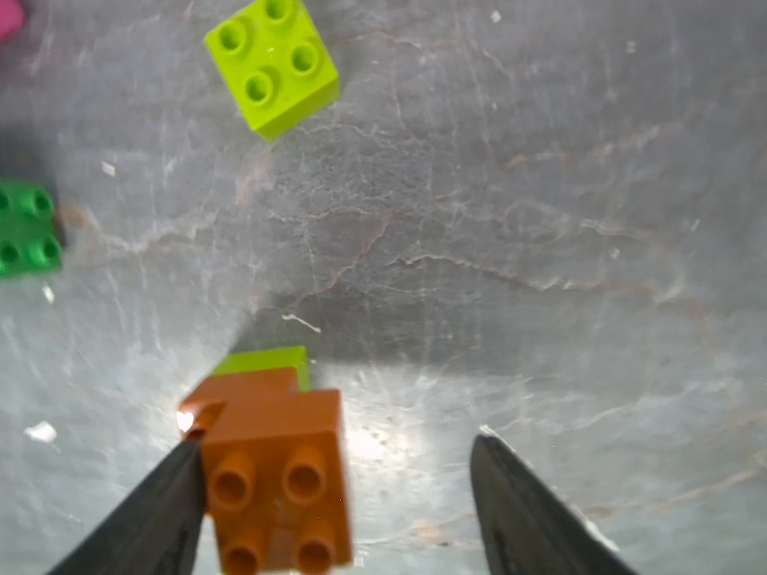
[request] what sideways move puts the gripper in line with the lime oblong brick near [280, 358]? No need to be exact. Write numbers in words.
[reply] left one inch
[request] Find: distance between gripper tips and the orange brick near [272, 457]. No need to be exact. Write numbers in words.
[reply] one inch
